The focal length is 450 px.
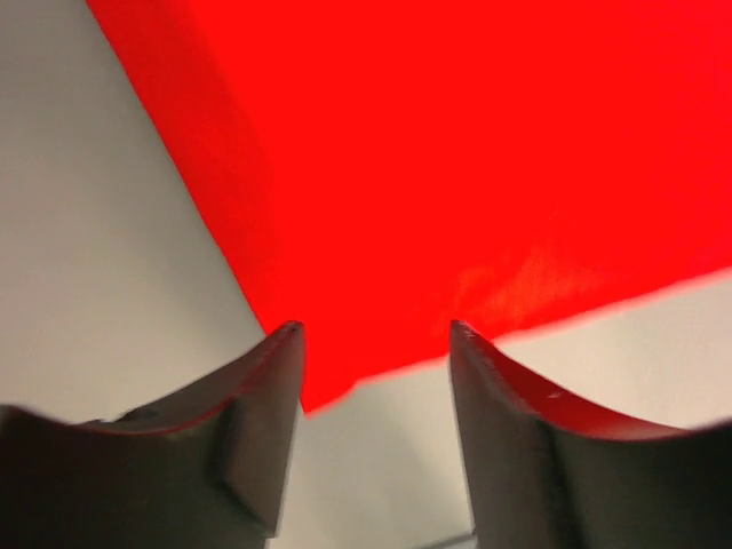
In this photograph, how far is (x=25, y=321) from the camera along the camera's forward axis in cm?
21.5

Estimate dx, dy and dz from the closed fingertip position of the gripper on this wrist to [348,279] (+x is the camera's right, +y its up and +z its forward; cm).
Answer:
(-1.2, 1.7, 6.1)

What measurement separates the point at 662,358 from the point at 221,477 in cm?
25.4

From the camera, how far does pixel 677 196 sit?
200mm

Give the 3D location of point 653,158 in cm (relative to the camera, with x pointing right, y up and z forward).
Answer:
(12.2, 5.0, 19.1)

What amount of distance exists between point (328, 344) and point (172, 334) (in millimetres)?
78

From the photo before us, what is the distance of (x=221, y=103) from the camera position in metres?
0.169

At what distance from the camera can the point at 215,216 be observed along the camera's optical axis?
19.2 cm

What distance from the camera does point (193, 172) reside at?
0.597 ft

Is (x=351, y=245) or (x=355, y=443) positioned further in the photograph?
(x=355, y=443)

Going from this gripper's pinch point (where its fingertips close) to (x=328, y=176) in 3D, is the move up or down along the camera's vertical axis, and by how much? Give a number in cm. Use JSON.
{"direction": "up", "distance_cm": 6.0}

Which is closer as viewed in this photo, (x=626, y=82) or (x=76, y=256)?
(x=626, y=82)

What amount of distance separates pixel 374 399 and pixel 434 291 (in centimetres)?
7.6

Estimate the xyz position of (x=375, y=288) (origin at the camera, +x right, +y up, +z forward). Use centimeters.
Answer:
(0.2, -0.6, 21.3)

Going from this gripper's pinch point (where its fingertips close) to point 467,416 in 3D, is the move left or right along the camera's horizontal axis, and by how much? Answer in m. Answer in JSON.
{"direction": "right", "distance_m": 0.025}

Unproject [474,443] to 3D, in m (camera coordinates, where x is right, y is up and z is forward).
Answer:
(0.026, -0.042, 0.112)

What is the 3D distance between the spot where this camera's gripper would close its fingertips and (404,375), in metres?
0.101

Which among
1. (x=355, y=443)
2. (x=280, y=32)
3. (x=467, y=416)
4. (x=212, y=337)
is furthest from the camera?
(x=355, y=443)

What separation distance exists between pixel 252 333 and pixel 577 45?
18.9 centimetres

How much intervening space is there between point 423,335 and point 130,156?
0.155 metres

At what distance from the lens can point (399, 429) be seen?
26.1cm

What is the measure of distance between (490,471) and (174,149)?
6.36 inches

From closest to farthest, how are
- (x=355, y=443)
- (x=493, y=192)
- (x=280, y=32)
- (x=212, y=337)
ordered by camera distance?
1. (x=280, y=32)
2. (x=493, y=192)
3. (x=212, y=337)
4. (x=355, y=443)

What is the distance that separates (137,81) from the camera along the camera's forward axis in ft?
0.541

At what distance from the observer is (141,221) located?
19.4cm

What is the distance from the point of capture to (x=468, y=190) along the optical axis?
0.194m

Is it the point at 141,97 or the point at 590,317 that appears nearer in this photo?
the point at 141,97
